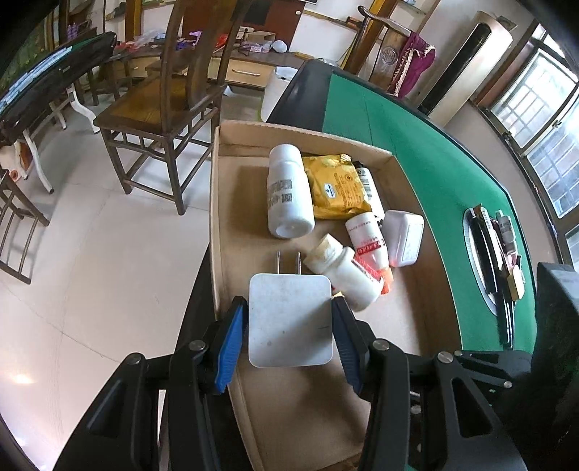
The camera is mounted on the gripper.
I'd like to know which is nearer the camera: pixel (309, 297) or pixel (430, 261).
Pixel (309, 297).

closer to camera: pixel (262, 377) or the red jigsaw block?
No red jigsaw block in view, so I can't say.

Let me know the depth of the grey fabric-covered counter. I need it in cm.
There isn't a grey fabric-covered counter in this view.

